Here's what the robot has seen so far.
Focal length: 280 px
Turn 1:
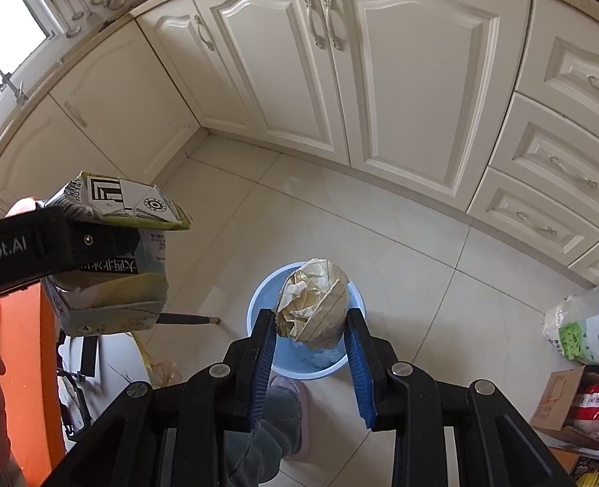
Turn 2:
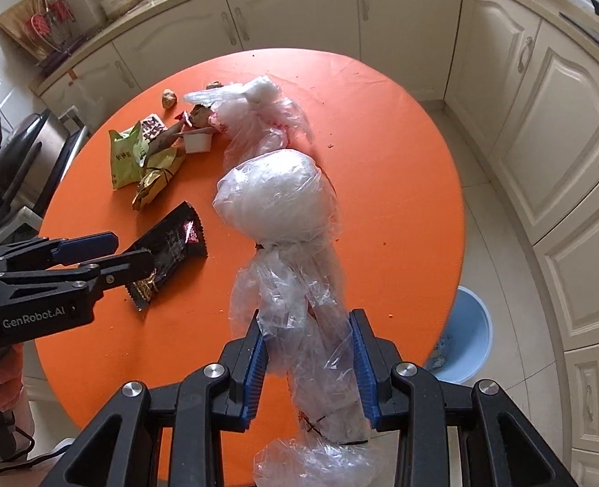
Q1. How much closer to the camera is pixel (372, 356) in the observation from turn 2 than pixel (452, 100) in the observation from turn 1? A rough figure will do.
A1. 38 cm.

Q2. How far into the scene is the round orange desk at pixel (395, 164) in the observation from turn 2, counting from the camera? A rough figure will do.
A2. Roughly 23 cm.

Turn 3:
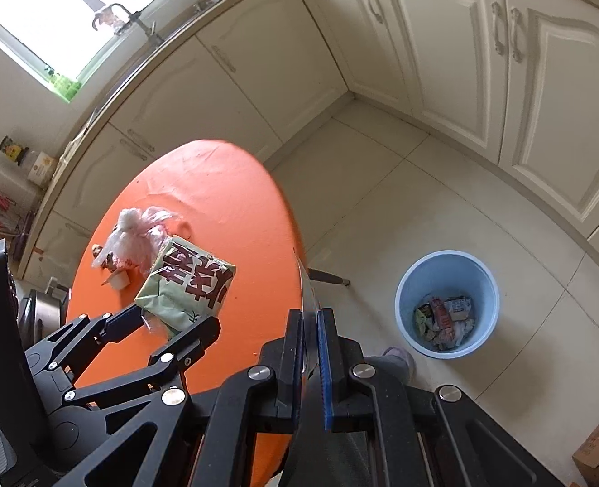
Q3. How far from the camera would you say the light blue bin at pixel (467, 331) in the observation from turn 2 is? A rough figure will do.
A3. Roughly 65 cm.

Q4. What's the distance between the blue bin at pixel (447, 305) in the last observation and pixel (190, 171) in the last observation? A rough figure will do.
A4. Roughly 76 cm.

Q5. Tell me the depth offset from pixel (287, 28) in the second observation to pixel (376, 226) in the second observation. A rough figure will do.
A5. Roughly -57 cm.

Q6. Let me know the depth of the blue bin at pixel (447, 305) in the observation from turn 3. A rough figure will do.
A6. Roughly 73 cm.

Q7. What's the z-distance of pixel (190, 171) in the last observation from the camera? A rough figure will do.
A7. Roughly 37 cm.

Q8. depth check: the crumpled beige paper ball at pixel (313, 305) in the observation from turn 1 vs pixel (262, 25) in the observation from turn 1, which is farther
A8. Pixel (262, 25) in the observation from turn 1.

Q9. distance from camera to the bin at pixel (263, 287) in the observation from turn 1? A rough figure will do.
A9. Roughly 60 cm.

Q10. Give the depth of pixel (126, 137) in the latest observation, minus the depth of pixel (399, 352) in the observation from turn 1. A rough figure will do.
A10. 15 cm.

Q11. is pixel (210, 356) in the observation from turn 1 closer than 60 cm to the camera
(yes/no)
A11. No.

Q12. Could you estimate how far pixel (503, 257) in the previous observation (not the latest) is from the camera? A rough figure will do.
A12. Roughly 85 cm.

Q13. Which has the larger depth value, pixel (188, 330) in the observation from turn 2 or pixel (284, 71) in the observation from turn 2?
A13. Pixel (284, 71) in the observation from turn 2.

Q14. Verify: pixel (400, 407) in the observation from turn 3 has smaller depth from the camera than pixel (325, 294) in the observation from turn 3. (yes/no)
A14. Yes.

